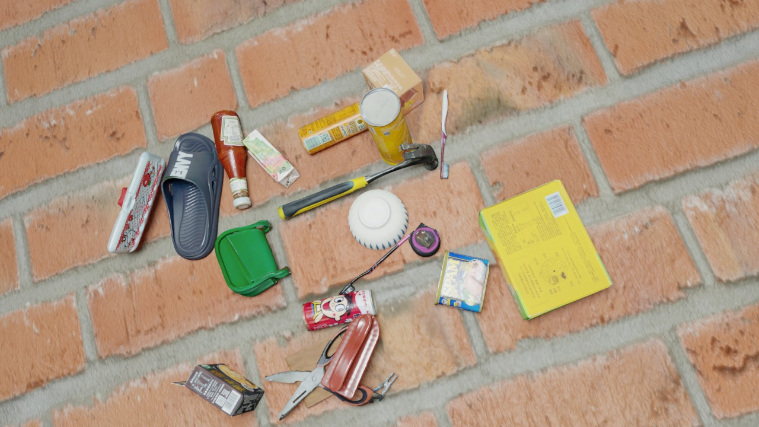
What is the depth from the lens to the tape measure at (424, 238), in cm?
102.3
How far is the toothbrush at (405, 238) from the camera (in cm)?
103.9
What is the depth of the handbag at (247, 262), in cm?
105.3
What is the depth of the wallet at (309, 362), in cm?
100.6
